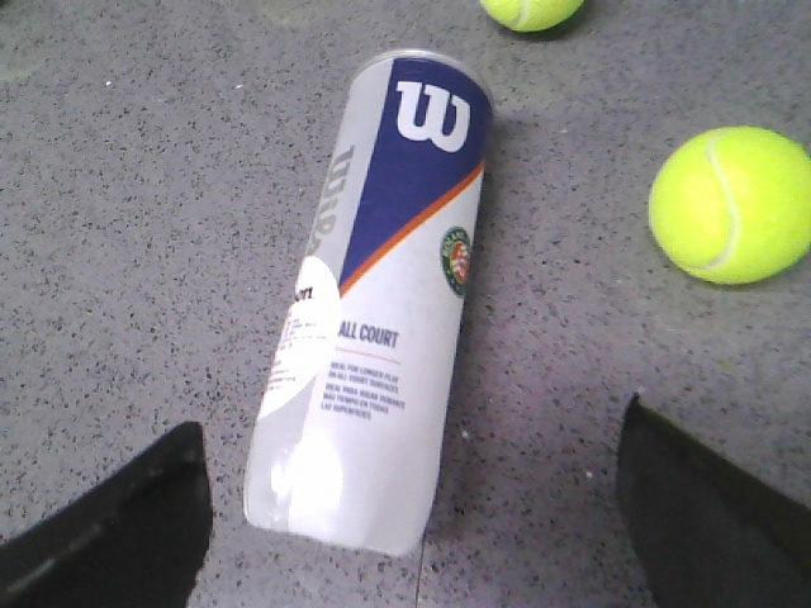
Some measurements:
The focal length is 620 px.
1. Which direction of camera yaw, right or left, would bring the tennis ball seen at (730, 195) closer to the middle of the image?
right
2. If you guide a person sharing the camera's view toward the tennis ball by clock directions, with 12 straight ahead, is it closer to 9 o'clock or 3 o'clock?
3 o'clock
